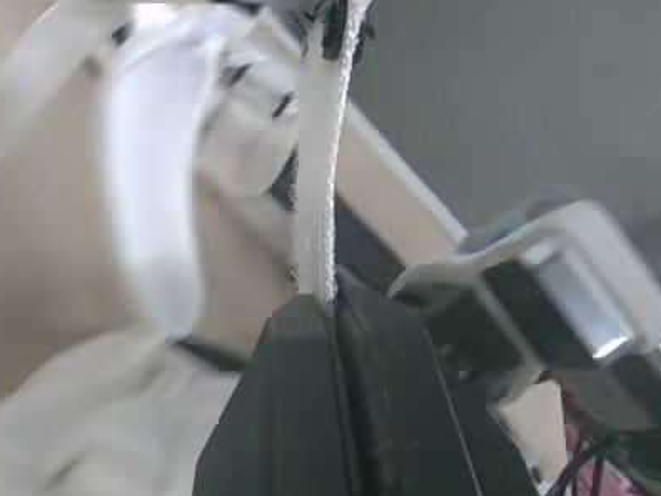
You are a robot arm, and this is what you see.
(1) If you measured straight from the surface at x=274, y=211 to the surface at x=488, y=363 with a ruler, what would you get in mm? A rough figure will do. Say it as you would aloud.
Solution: one hundred sixty-four millimetres
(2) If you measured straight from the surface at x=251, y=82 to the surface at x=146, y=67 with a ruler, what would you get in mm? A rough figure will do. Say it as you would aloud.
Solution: one hundred eighty-four millimetres
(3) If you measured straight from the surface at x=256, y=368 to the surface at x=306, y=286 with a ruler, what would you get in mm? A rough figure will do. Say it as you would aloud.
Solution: twenty-two millimetres
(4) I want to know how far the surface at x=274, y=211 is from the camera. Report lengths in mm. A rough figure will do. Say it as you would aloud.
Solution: three hundred fifty-eight millimetres
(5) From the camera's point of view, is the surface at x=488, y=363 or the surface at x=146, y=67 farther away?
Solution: the surface at x=488, y=363
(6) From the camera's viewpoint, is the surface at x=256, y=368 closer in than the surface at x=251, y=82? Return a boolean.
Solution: true
